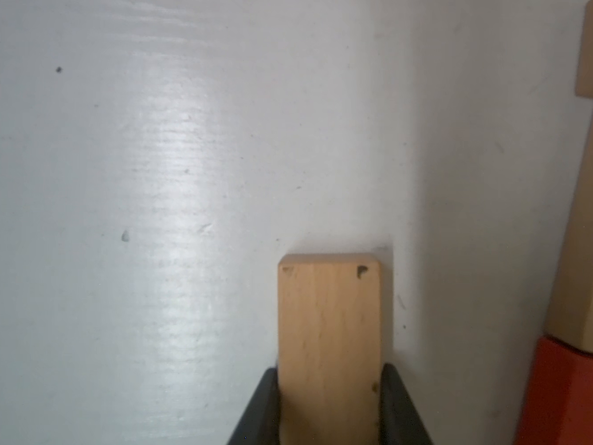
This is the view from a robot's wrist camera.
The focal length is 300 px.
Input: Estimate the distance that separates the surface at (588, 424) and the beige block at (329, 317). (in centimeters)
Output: 8 cm
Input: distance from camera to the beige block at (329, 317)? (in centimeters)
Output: 8 cm
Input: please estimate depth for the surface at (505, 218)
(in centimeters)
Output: 9 cm
